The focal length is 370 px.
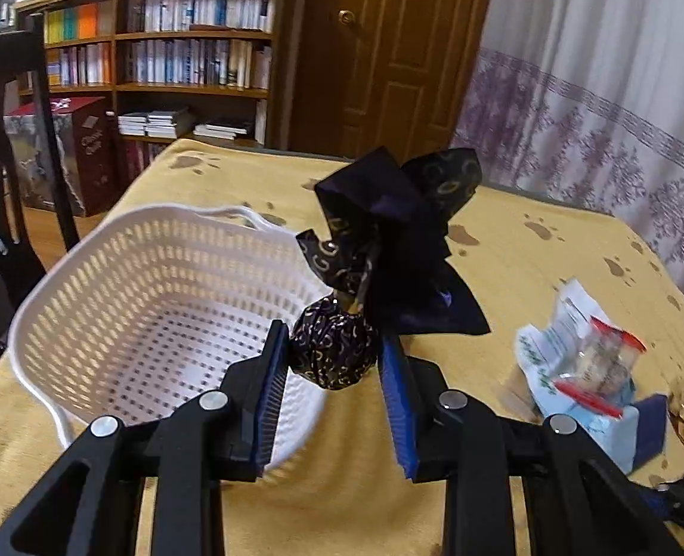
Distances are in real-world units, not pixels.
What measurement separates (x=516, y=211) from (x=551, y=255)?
101mm

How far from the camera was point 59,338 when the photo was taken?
161 mm

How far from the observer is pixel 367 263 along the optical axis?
0.094 metres

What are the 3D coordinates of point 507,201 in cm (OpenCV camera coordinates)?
(24.9, -10.9, 50.1)

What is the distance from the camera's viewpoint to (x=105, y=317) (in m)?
0.201

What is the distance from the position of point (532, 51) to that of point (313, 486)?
1420 mm

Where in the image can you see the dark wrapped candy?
(333, 351)

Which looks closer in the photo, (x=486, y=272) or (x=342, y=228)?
(x=342, y=228)

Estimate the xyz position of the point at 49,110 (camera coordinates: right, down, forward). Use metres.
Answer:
(-0.564, -0.305, 0.480)

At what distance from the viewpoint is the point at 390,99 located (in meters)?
1.546

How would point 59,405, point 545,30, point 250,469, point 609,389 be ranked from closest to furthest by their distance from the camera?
point 250,469 < point 59,405 < point 609,389 < point 545,30

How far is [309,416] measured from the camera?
0.147 metres

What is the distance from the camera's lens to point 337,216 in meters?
0.092

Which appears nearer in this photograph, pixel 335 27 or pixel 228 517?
pixel 228 517

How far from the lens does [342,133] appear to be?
1.669 m

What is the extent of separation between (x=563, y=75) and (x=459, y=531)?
1.207m

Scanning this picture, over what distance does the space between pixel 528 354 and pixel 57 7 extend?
7.603ft

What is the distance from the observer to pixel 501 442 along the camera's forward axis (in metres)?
0.065
